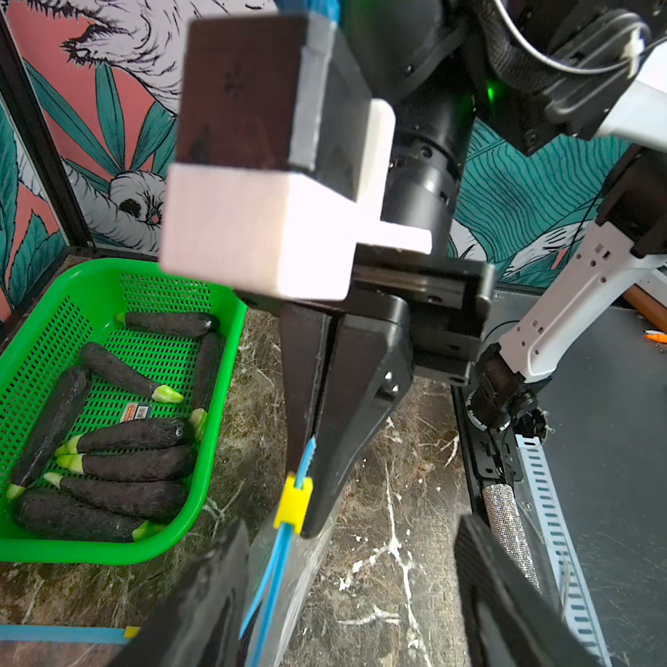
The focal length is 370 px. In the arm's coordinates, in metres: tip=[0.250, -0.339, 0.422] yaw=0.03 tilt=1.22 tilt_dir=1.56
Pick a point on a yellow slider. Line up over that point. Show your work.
Yellow slider: pixel (293, 504)
Spot straight below the gripper: (306, 655)
Gap right in the image: about -0.016 m
Gap up in the image: about 0.014 m
Image right, in the arm's axes = (cos(yaw), sin(yaw)) = (cos(0.03), sin(0.03)) = (1.000, 0.030)
Image up, in the arm's axes = (-sin(yaw), cos(yaw)) = (-0.030, 1.000)
Move = gap right * image right + gap up * image up = -0.016 * (1.000, 0.030) + 0.014 * (-0.030, 1.000) = (-0.016, 0.014) m
New position = tip + move = (0.250, -0.339) + (-0.016, 0.014) = (0.234, -0.325) m
Distance to move = sqrt((-0.016)^2 + 0.014^2) = 0.021 m
Lined up to begin with (within 0.02 m)? 0.021 >= 0.02, so no
